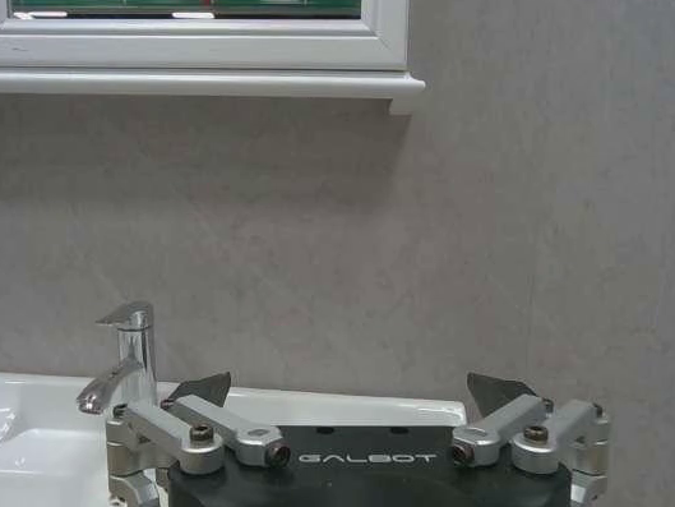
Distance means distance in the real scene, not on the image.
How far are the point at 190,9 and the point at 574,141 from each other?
48.1cm

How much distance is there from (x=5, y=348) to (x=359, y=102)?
594 millimetres

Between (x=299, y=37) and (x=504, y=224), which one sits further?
(x=504, y=224)

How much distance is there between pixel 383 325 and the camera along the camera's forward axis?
25.72 inches

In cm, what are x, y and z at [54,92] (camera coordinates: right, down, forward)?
(-31.2, -17.7, 53.8)

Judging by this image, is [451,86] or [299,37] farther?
[451,86]

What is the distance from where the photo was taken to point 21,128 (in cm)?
65.0

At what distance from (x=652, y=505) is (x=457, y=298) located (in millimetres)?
384

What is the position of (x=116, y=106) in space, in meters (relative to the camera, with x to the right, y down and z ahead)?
(-0.289, -0.191, 0.641)

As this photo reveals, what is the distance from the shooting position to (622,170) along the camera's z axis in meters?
0.620

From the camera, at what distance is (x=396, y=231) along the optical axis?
0.641m

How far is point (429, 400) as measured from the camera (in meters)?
0.644

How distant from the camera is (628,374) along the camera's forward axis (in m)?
0.643

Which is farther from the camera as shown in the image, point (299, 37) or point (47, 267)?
point (47, 267)

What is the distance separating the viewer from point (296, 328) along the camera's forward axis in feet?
2.159

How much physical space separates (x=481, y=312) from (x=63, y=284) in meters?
0.565

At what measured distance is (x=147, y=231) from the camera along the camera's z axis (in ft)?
2.149

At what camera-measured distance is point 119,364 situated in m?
0.557

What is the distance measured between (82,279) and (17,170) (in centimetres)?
16.9

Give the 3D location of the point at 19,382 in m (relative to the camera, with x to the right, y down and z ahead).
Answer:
(-0.435, 0.176, 0.655)

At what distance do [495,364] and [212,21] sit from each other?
53.3cm
